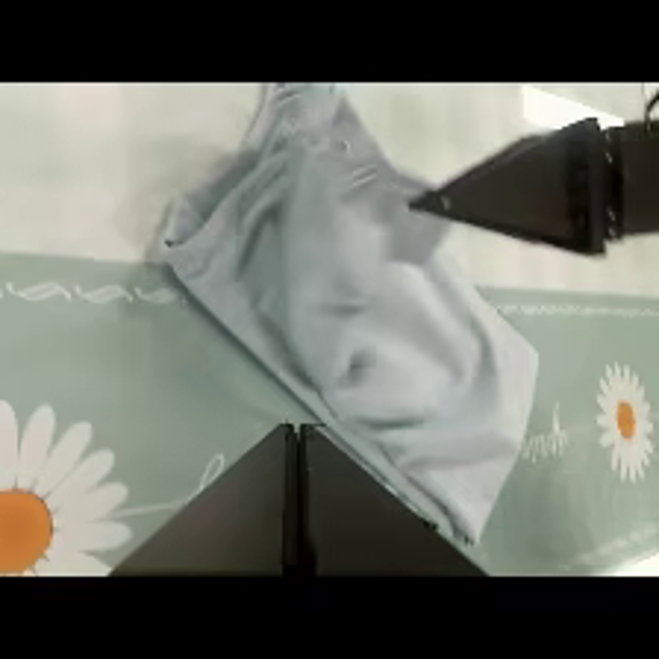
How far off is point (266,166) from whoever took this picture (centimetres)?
46.5 centimetres.
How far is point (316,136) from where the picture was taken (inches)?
19.6 inches.
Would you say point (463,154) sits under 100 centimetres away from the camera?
Yes.
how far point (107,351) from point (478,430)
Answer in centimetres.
31.9 centimetres.
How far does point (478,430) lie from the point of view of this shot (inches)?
22.4 inches.
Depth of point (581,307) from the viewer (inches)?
27.9 inches.
